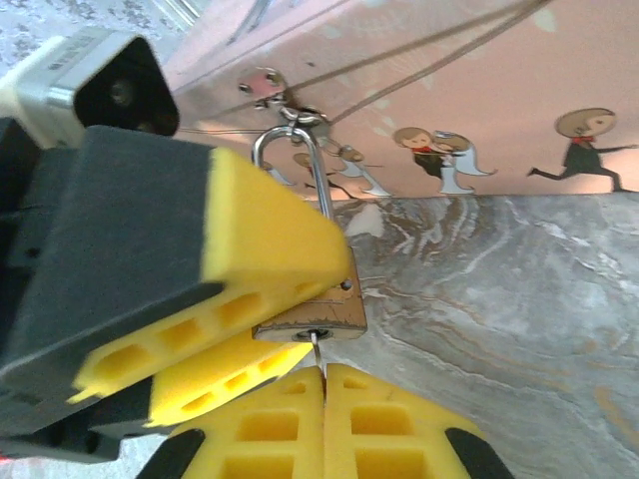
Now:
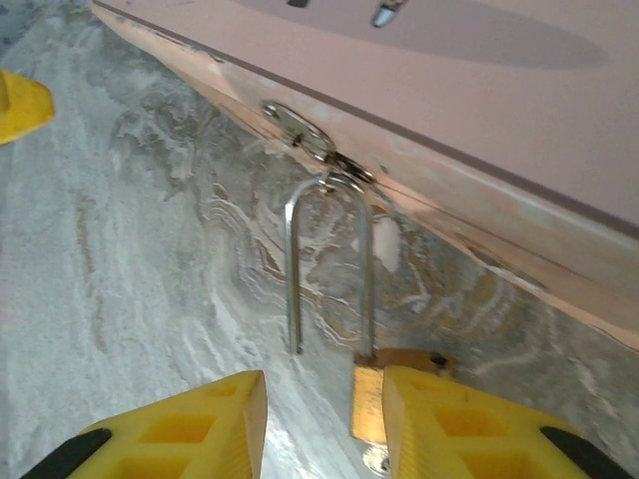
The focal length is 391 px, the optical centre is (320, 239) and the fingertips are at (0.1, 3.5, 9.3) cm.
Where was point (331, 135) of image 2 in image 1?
[277, 65]
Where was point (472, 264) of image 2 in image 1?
[440, 200]
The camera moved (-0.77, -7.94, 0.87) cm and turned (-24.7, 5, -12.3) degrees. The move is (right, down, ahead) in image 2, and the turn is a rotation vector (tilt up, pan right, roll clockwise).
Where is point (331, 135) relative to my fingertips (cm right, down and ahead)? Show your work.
Match in image 1: (277, 65)
Lens distortion: small
Corrected for the turn = (277, 65) rotated by (24.7, -5, 12.3) degrees = (295, -222)
Shift in y = -222 - 135 = -357 px
Pixels from centre = -222 - 239 = -461 px
Depth = (focal length × move down - pixels from centre × move ahead) / shift = (391 × (-7.94) - (-461) × 0.87) / (-357) = (-3104.54 - (-401.07)) / (-357) = -2703.47 / (-357) = 7.6 cm
Right of the camera = (x - centre x) × depth / focal length = (331 - 320) × 7.6 / 391 = 0.2 cm
Down from the camera = (y - centre y) × depth / focal length = (135 - 239) × 7.6 / 391 = -2.0 cm
From the fingertips = (right, down, depth) - fingertips = (0.2, -2.0, 7.6) - (0.1, 3.5, 9.3) = (0.1, -5.5, -1.7) cm
Between the fingers? no
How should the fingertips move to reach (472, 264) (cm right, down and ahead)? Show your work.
Match in image 1: (440, 200)
Lens distortion: small
Corrected for the turn = (440, 200) rotated by (24.7, -5, 12.3) degrees = (442, 43)
Shift in y = 43 - 264 = -221 px
Pixels from centre = 43 - 239 = -196 px
Depth = (focal length × move down - pixels from centre × move ahead) / shift = (391 × (-7.94) - (-196) × 0.87) / (-221) = (-3104.54 - (-170.52)) / (-221) = -2934.02 / (-221) = 13.3 cm
Right of the camera = (x - centre x) × depth / focal length = (472 - 320) × 13.3 / 391 = 5.2 cm
Down from the camera = (y - centre y) × depth / focal length = (264 - 239) × 13.3 / 391 = 0.9 cm
From the fingertips = (right, down, depth) - fingertips = (5.2, 0.9, 13.3) - (0.1, 3.5, 9.3) = (5.1, -2.6, 4.0) cm
Between the fingers? no
